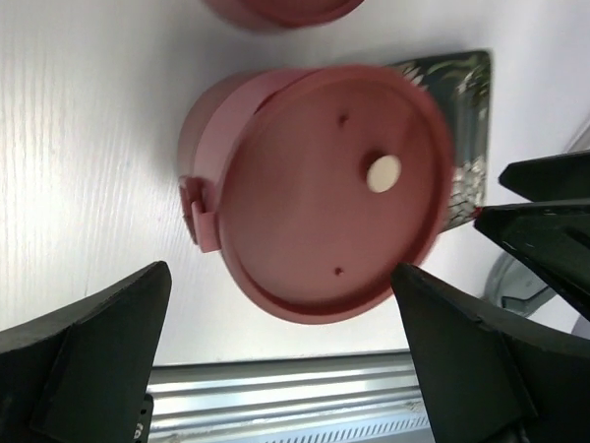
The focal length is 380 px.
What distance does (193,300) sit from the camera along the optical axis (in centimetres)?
37.4

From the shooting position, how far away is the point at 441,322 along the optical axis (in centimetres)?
10.5

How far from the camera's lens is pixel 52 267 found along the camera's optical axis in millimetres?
309

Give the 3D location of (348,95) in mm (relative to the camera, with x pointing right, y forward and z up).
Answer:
(27, 192, 63)

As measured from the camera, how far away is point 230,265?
191mm

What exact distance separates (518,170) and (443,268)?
0.305 meters

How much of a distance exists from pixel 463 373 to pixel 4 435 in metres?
0.094

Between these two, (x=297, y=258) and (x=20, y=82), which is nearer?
(x=297, y=258)

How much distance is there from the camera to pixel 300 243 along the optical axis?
0.695 ft

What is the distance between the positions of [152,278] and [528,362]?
0.105 metres

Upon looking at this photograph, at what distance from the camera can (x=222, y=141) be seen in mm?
192

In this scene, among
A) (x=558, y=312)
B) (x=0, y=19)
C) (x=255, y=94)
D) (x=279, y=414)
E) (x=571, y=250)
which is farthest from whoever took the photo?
(x=558, y=312)

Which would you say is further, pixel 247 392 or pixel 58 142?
pixel 247 392

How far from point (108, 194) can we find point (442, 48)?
1.158 feet

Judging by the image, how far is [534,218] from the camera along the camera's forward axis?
164 millimetres

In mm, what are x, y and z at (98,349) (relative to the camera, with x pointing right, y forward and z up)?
(-47, 89, -30)

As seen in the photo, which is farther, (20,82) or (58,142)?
(58,142)

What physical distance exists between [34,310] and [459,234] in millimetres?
475

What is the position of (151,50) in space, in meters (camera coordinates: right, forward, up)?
(-0.109, 0.287, 0.130)

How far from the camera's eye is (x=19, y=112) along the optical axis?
266 millimetres

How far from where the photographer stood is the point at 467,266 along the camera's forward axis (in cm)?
53.0

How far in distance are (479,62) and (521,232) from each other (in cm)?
28.7

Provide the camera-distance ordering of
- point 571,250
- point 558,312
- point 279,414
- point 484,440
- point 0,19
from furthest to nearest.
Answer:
point 558,312 > point 279,414 > point 0,19 > point 571,250 > point 484,440
